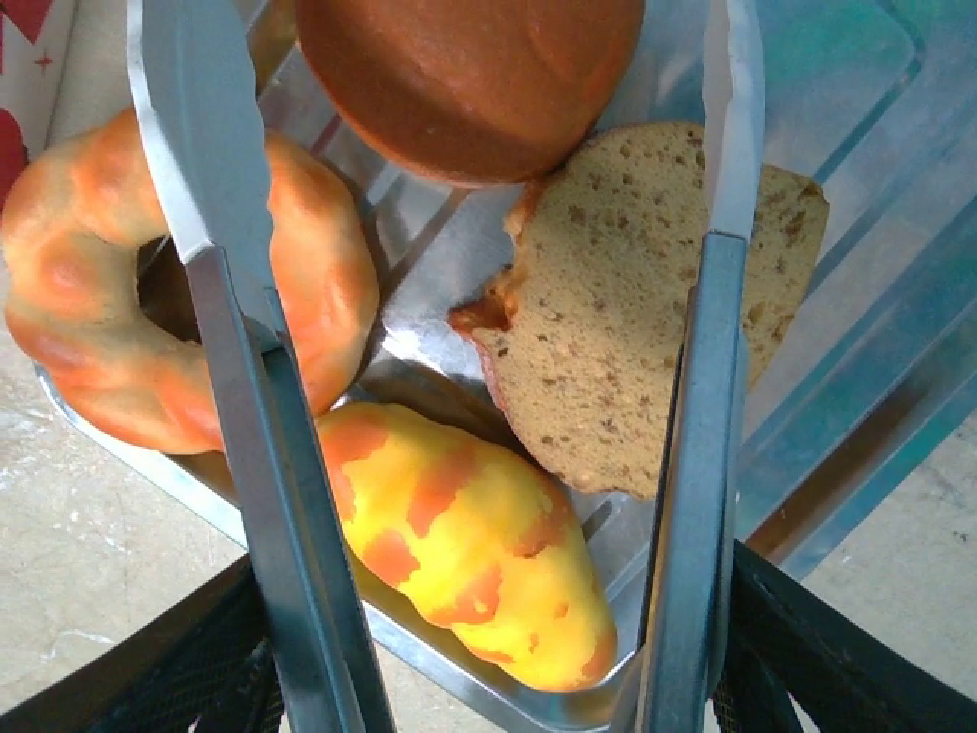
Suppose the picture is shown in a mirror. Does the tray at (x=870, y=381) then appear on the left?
Yes
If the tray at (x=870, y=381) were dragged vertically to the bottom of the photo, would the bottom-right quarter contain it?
Yes
